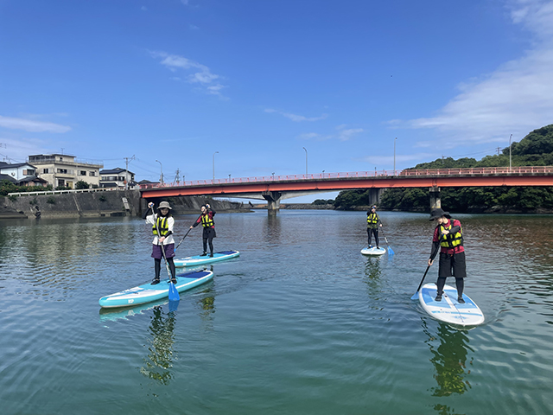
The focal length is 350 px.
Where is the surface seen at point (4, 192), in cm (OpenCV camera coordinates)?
(-5379, -299, 6912)

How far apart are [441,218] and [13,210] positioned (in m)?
78.0

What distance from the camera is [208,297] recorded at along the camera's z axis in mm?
10133

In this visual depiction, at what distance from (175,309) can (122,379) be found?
3.68 meters

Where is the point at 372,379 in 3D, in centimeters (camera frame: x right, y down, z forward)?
(147, 264, 534)

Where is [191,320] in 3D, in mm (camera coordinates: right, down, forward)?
(-1988, 2633, 8156)

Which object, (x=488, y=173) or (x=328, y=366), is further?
(x=488, y=173)

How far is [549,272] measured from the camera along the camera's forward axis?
12.6 m

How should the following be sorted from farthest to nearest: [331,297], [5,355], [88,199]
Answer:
1. [88,199]
2. [331,297]
3. [5,355]

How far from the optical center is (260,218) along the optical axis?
76.4 meters

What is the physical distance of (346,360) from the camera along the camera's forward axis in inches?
234

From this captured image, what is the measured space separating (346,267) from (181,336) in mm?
8737

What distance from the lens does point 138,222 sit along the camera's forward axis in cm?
5119

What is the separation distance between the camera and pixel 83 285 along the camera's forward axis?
11.6 metres

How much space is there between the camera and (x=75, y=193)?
237ft

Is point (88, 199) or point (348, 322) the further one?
point (88, 199)

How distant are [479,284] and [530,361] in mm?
5543

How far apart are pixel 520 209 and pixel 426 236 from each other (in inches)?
2083

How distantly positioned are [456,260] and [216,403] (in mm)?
6313

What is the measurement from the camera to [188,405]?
474 cm

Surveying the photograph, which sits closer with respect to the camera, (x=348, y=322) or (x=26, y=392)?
(x=26, y=392)

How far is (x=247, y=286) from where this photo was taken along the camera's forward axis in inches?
448

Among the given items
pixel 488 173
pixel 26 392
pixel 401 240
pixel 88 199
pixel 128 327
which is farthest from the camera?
pixel 88 199
